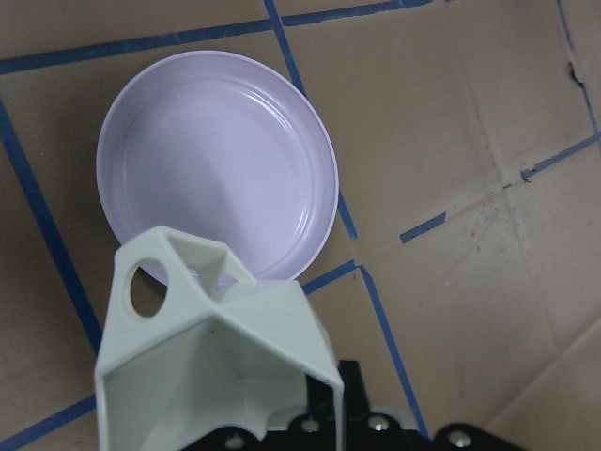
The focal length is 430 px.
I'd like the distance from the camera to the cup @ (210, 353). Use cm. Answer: The depth is 18.3 cm.
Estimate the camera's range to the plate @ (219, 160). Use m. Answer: It's 0.363 m away.
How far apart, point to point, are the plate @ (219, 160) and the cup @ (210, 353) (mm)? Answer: Approximately 212 mm.
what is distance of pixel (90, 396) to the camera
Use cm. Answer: Approximately 30.5 cm.
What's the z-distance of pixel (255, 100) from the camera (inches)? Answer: It's about 15.0 in away.
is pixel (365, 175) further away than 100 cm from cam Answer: No.
